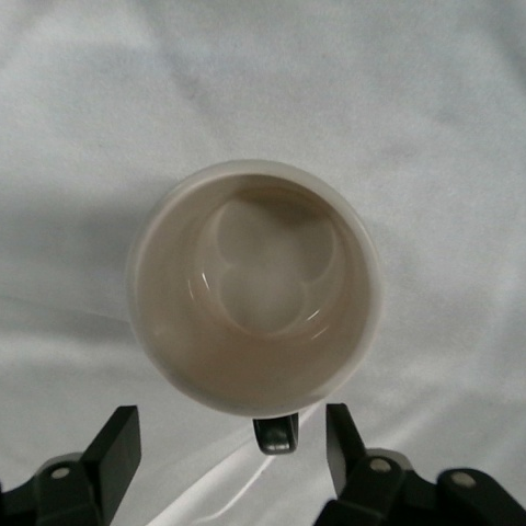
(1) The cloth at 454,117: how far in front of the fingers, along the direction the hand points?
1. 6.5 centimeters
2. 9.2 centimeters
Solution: 1. 6.5 centimeters
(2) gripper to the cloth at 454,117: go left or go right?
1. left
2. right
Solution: 2. right
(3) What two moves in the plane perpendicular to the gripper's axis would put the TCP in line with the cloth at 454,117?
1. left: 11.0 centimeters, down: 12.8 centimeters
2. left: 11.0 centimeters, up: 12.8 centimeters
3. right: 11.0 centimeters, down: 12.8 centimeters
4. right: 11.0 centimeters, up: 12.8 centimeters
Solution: 4. right: 11.0 centimeters, up: 12.8 centimeters
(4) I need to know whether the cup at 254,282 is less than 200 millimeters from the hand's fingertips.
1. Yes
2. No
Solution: 1. Yes
